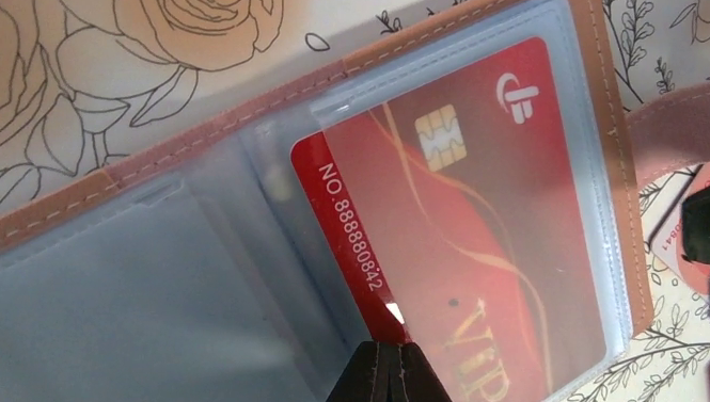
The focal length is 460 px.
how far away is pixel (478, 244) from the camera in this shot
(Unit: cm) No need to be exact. 9
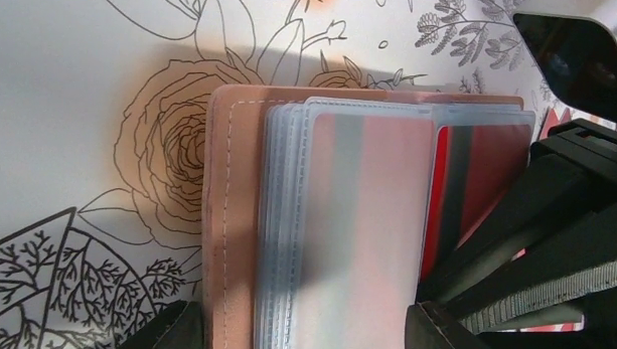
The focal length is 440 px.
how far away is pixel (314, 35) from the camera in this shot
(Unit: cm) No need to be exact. 11
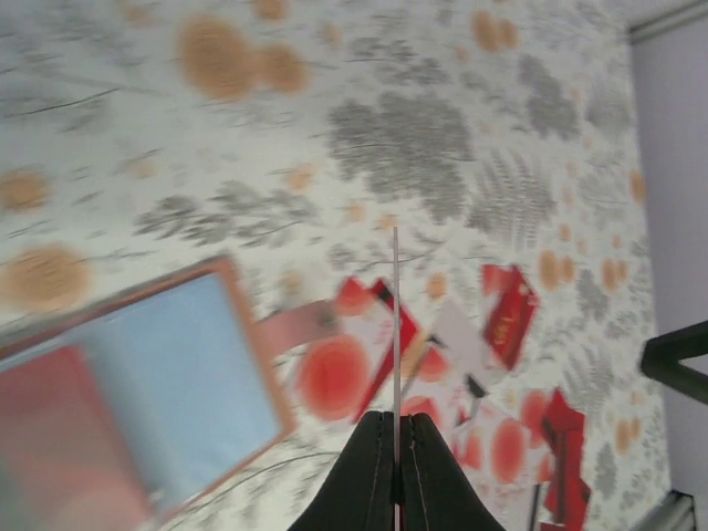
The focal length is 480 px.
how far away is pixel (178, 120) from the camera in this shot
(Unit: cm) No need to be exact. 25
